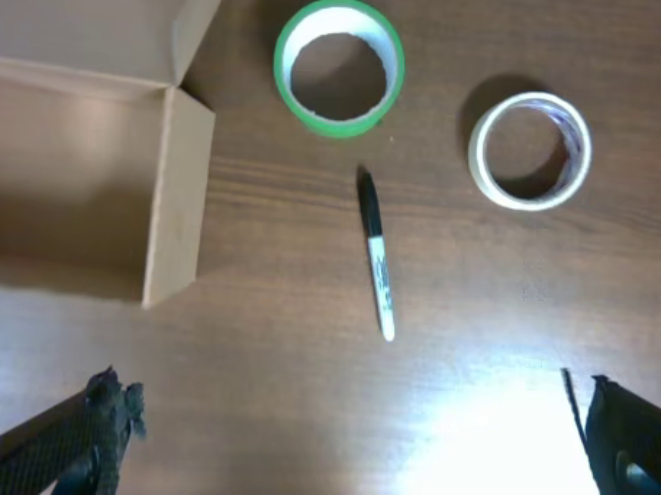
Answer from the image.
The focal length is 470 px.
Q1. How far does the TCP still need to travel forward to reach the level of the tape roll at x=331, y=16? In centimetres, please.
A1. Around 29.6 centimetres to go.

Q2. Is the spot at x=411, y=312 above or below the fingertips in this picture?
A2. In the picture, the spot at x=411, y=312 is above the fingertips.

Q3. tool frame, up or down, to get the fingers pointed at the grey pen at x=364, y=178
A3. The gripper should go down.

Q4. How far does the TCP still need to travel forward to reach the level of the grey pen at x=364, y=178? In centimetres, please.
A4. Around 28.7 centimetres to go.

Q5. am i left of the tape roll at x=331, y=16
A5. No.

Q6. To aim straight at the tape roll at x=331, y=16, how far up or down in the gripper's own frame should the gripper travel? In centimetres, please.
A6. 7.3 centimetres up relative to the gripper axis.

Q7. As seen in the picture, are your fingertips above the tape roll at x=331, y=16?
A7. No.

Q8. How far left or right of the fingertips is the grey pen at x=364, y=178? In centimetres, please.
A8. Maybe 0.3 centimetres right.

